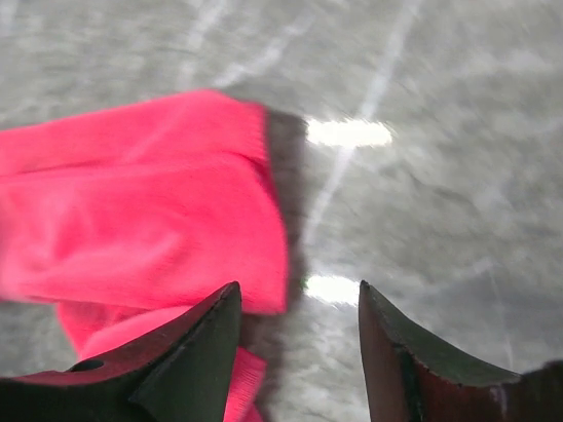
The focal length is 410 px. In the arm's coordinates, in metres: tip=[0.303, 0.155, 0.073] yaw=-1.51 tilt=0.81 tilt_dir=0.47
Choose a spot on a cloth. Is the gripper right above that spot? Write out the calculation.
Cloth: pixel (117, 215)
Going straight down, the gripper lands at: (350, 263)
Gap right in the picture ~ -0.129 m
Gap up in the picture ~ 0.023 m
Picture right, in the arm's axes = (cos(yaw), sin(yaw)) = (cos(-1.51), sin(-1.51)) = (0.061, -0.998)
Picture up, in the arm's axes = (-sin(yaw), cos(yaw)) = (0.998, 0.061)
Move = gap right * picture right + gap up * picture up = -0.129 * (0.061, -0.998) + 0.023 * (0.998, 0.061) = (0.015, 0.130) m
New position = tip + move = (0.303, 0.155) + (0.015, 0.130) = (0.318, 0.285) m
Distance to move = sqrt(0.015**2 + 0.130**2) = 0.131 m
Lined up (within 0.02 m)? 0.131 >= 0.02, so no
